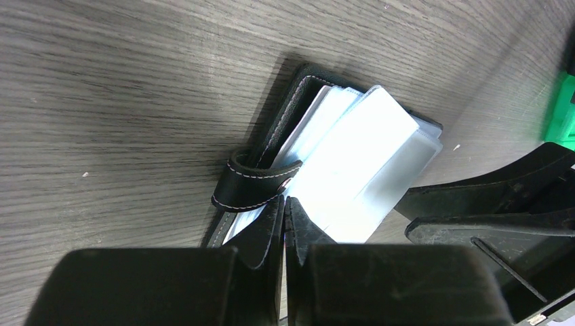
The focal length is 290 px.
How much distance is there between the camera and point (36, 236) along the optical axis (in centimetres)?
9.3

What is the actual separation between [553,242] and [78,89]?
0.23m

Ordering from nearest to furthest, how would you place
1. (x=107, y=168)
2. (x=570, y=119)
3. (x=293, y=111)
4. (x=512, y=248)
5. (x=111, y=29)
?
(x=111, y=29), (x=107, y=168), (x=293, y=111), (x=512, y=248), (x=570, y=119)

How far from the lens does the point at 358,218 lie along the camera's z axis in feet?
0.64

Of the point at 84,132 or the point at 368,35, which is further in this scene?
the point at 368,35

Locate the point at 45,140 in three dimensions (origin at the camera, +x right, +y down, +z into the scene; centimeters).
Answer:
(-6.5, -0.7, 7.8)

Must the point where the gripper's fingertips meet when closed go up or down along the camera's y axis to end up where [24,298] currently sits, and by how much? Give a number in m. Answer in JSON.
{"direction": "down", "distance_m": 0.029}

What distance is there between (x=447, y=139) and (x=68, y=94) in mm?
258

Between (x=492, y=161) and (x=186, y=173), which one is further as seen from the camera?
(x=492, y=161)

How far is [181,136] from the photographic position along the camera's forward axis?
0.10 metres

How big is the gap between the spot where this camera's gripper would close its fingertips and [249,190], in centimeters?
3.9

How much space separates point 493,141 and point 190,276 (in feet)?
1.30

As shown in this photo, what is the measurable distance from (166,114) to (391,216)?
24.1 cm

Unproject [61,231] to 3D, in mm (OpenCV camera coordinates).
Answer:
(-75, 22, 96)

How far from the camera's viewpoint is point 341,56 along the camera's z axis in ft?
0.40

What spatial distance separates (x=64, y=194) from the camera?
0.09 metres

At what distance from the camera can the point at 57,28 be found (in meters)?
0.07

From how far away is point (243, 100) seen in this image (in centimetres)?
10.8

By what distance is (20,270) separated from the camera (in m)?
0.10

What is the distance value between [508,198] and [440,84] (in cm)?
9.2

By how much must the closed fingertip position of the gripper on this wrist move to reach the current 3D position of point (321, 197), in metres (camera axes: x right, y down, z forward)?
(0.021, 0.000, 0.012)

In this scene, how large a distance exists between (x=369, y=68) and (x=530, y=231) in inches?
4.74

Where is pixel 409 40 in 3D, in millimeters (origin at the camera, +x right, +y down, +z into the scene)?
(59, -61, 142)

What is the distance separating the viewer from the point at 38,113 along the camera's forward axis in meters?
0.07

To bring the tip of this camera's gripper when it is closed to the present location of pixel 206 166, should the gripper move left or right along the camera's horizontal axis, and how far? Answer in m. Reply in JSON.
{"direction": "left", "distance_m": 0.030}

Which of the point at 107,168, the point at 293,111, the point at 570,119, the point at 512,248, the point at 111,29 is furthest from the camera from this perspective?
the point at 570,119

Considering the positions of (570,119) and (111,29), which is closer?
(111,29)
